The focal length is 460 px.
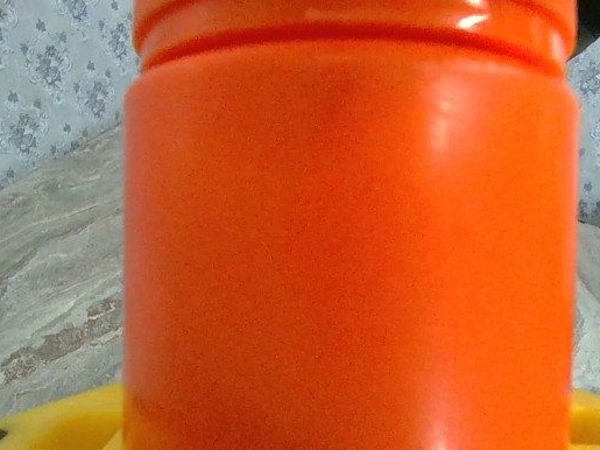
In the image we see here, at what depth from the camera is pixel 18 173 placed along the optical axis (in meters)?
0.57

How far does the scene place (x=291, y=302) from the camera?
0.04 metres

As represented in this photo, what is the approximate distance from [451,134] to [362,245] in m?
0.01

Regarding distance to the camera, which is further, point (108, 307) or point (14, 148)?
point (14, 148)

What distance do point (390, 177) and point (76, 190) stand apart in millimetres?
563

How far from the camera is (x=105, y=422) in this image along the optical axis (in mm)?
72

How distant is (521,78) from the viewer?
1.81 inches

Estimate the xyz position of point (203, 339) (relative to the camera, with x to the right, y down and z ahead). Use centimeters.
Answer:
(-1.0, 1.2, 4.9)

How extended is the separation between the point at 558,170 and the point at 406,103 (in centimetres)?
2.1

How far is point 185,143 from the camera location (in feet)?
0.16

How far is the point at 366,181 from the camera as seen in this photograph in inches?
1.71

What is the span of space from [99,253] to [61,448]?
0.43 metres

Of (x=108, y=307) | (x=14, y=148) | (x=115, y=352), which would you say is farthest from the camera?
(x=14, y=148)

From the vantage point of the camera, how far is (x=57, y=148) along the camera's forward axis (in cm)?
60.7

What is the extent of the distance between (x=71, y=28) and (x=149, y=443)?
63.3 centimetres

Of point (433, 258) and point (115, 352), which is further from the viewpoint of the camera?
point (115, 352)

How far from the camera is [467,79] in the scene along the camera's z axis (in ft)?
0.14

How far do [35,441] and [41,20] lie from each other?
591 millimetres

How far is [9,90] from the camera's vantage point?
0.52m

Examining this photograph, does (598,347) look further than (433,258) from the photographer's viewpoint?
Yes

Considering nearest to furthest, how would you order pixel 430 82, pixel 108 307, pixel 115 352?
pixel 430 82, pixel 115 352, pixel 108 307

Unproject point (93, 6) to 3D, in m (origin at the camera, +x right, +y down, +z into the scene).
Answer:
(-0.261, -0.277, 0.584)

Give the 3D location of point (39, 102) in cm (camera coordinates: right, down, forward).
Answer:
(-31.3, -14.8, 55.9)
